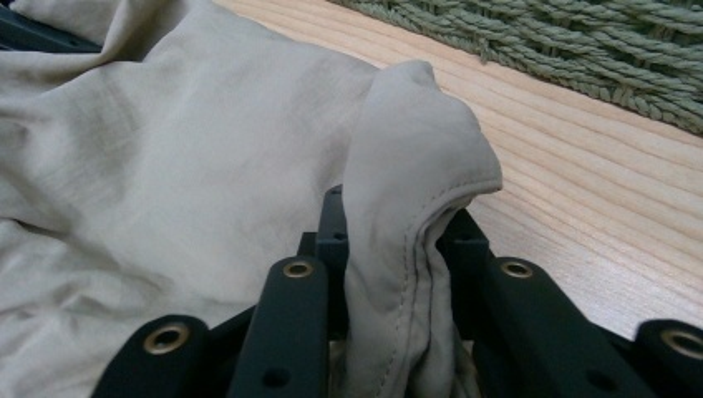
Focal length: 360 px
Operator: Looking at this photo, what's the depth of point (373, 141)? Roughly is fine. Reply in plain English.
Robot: Roughly 0.08 m from the viewpoint.
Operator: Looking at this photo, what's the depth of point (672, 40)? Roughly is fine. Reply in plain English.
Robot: Roughly 0.10 m from the viewpoint.
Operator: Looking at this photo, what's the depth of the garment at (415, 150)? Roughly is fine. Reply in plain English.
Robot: Roughly 0.08 m from the viewpoint.
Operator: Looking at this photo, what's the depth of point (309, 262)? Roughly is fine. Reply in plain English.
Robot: Roughly 0.07 m from the viewpoint.
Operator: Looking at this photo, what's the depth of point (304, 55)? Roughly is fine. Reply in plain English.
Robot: Roughly 0.12 m from the viewpoint.
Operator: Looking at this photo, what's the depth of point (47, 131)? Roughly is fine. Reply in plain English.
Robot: Roughly 0.12 m from the viewpoint.
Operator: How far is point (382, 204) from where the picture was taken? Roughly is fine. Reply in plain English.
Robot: Roughly 0.07 m from the viewpoint.
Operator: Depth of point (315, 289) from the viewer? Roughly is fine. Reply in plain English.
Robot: Point (315, 289) sits about 0.07 m away.
